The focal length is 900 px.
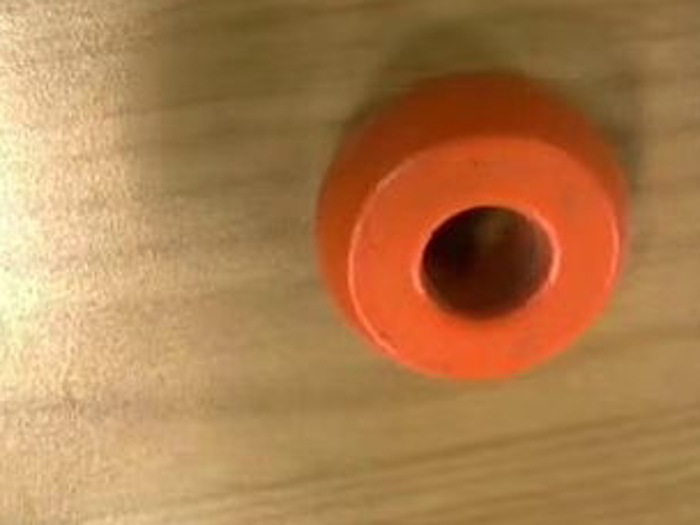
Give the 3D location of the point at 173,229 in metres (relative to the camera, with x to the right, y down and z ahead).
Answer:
(-0.026, -0.005, 0.135)

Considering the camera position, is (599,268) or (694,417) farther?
(694,417)

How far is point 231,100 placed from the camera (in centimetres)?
12.6

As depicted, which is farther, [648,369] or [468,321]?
[648,369]

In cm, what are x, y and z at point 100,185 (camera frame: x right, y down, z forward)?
(-3.6, -1.1, 13.1)

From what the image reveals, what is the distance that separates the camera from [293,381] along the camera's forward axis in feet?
0.49

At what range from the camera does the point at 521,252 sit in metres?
0.12

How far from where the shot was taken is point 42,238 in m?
0.14

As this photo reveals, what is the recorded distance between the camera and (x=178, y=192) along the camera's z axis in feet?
0.43

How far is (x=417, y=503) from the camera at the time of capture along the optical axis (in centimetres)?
16.5

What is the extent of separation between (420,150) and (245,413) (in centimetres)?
6.3

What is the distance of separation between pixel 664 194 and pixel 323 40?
0.06 meters

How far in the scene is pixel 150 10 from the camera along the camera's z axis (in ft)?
0.39

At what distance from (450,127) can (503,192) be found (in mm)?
11

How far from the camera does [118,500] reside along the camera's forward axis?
160 millimetres

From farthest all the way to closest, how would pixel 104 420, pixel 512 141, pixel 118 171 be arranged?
pixel 104 420
pixel 118 171
pixel 512 141

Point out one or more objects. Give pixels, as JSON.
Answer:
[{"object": "orange ring", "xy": [394, 254]}]

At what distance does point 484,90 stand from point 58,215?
6.5 cm
